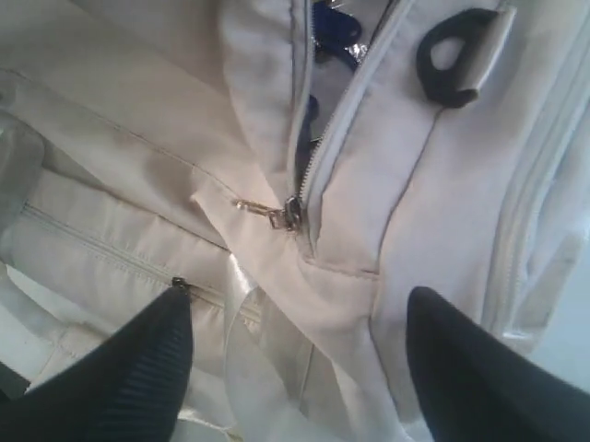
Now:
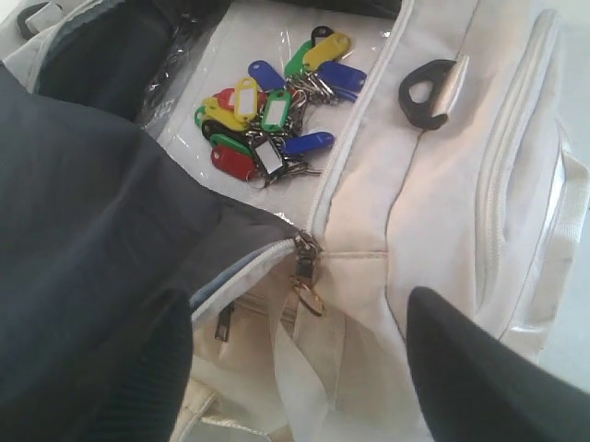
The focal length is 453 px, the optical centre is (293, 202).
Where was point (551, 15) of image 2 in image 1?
out of view
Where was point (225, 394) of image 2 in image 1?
hidden
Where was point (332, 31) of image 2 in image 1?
out of view
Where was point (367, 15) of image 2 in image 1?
out of view
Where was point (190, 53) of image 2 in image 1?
out of view
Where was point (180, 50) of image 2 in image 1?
out of view
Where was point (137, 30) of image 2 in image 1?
out of view
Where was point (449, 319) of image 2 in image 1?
on the gripper
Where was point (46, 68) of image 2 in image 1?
out of view
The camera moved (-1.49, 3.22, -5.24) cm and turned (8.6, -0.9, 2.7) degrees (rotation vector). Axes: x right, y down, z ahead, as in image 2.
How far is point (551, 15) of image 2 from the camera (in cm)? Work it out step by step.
In image 1: out of view, so can't triangulate
Estimated depth ≈ 26.6 cm
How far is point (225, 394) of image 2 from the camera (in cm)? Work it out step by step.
In image 1: hidden, so can't triangulate
Estimated depth ≈ 36.3 cm
